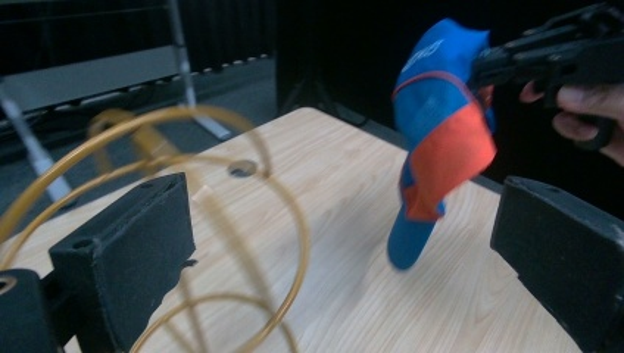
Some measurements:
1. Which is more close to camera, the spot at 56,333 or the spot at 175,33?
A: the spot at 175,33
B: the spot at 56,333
B
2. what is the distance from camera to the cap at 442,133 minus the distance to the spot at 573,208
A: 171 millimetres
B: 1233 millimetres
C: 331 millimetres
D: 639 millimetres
A
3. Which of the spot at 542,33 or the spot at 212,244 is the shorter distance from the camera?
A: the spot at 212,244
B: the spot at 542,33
B
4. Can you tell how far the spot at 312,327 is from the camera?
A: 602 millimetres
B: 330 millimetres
B
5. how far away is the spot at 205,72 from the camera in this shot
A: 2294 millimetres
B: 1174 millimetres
A
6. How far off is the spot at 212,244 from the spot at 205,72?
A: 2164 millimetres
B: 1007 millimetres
A
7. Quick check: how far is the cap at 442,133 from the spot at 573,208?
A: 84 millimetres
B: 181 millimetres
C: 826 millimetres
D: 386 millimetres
B
